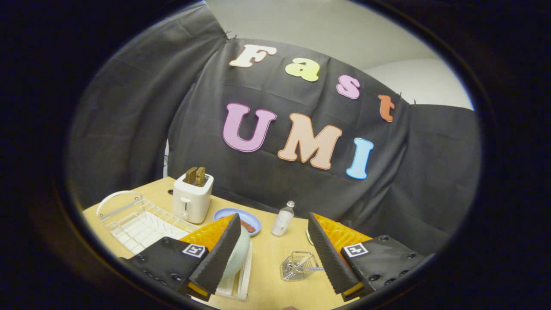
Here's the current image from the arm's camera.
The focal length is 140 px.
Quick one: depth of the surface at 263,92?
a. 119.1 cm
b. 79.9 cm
b.
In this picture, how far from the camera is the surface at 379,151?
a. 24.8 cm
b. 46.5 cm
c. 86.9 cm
c.
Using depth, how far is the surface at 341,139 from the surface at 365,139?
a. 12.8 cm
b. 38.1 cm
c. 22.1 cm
c.
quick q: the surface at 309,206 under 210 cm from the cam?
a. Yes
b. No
a.
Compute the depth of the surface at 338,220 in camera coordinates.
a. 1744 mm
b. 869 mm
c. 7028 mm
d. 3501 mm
b.
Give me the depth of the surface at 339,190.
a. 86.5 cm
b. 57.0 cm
a.
